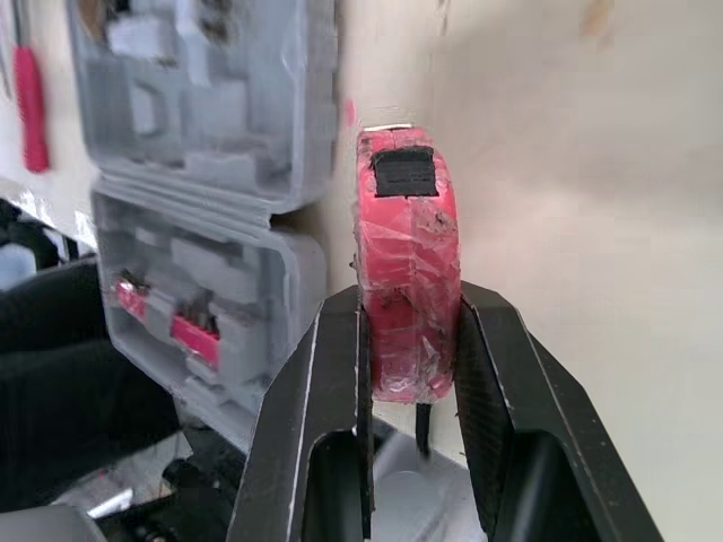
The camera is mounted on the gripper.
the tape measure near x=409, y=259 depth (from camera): 3.0 inches
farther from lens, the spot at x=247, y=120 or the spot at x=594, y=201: the spot at x=247, y=120
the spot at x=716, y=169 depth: 3.9 inches
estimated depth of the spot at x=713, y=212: 3.9 inches
